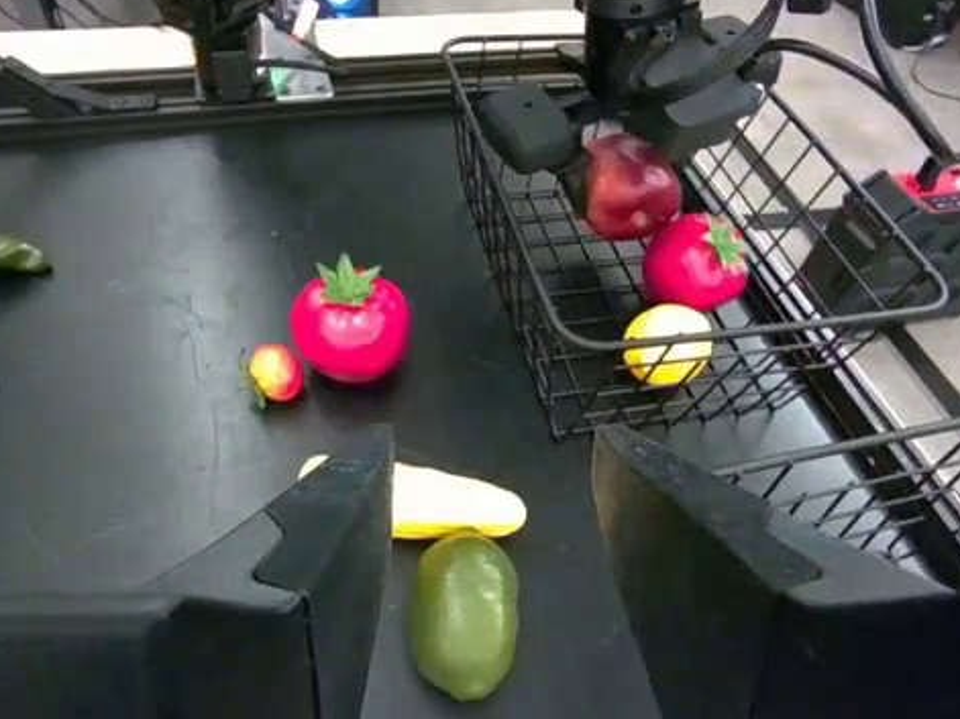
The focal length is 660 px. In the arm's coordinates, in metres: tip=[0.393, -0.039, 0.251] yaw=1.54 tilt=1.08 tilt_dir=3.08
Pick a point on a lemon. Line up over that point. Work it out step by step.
Lemon: pixel (667, 343)
Where the gripper would land: below the picture
Offset right in the picture ≈ 0.111 m
Offset up in the picture ≈ 0.167 m
Picture right, in the arm's axes = (cos(yaw), sin(yaw)) = (cos(1.54), sin(1.54)) = (0.031, 1.000)
Picture up, in the arm's axes = (-sin(yaw), cos(yaw)) = (-1.000, 0.031)
Move = offset right × picture right + offset up × picture up = 0.111 × (0.031, 1.000) + 0.167 × (-1.000, 0.031) = (-0.164, 0.116) m
Target = tip + move = (0.393, -0.039) + (-0.164, 0.116) = (0.229, 0.077) m
Length of the move = √((-0.164)² + 0.116²) = 0.201 m
Lined up already (within 0.02 m)? 0.201 ≥ 0.02, so no
